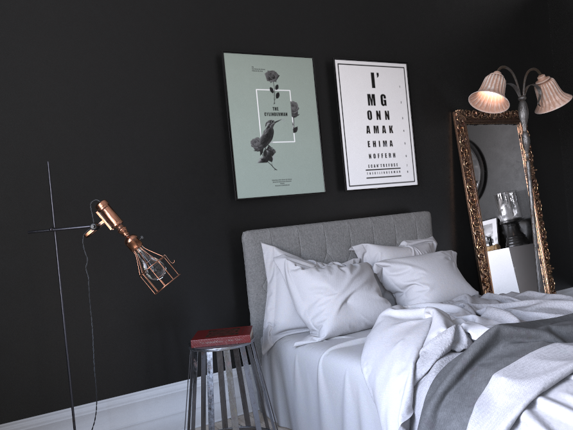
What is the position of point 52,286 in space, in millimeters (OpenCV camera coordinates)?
(-1438, 438, 3484)

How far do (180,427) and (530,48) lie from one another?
4.94 metres

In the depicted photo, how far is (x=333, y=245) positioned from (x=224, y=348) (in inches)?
55.7

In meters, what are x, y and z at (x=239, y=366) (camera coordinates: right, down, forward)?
(-0.30, 0.96, 3.63)

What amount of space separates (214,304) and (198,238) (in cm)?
48

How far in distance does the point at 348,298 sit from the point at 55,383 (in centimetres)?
189

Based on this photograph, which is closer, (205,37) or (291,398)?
(291,398)

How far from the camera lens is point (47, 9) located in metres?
3.55

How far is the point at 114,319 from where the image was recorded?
3661mm

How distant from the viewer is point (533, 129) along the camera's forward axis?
584 cm

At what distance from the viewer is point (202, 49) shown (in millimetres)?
4057

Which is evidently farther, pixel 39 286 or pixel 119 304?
pixel 119 304

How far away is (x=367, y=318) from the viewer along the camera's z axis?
3662mm

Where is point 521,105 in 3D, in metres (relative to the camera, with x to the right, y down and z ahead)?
(1.94, -0.91, 4.73)

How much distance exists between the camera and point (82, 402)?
3540mm

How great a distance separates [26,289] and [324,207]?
2.23 metres

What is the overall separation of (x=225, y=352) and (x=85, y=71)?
78.1 inches

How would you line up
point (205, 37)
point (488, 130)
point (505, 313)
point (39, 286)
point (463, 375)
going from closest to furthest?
point (463, 375), point (505, 313), point (39, 286), point (205, 37), point (488, 130)

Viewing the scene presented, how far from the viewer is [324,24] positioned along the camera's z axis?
4.59 meters

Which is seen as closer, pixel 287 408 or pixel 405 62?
pixel 287 408

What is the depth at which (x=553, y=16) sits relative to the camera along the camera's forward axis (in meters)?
6.01

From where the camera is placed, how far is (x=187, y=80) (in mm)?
3989

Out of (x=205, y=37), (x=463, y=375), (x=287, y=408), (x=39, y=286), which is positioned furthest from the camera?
(x=205, y=37)
